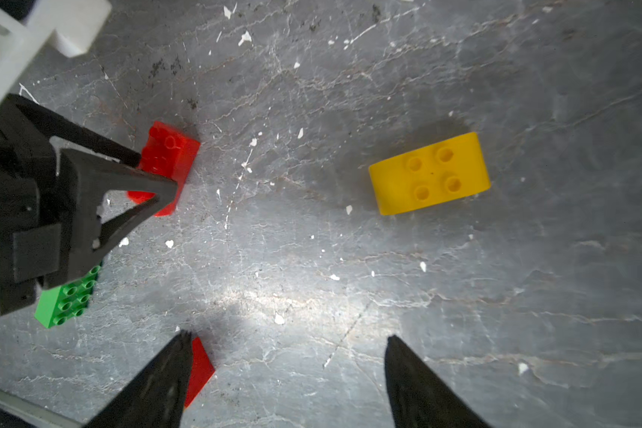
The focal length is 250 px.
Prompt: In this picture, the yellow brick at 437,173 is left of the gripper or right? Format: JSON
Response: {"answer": "right"}

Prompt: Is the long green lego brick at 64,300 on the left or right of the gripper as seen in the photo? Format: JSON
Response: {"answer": "left"}

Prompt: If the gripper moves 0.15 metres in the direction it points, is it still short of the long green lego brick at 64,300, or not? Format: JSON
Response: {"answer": false}

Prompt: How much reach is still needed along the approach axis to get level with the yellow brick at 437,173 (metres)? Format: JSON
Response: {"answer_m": 0.074}

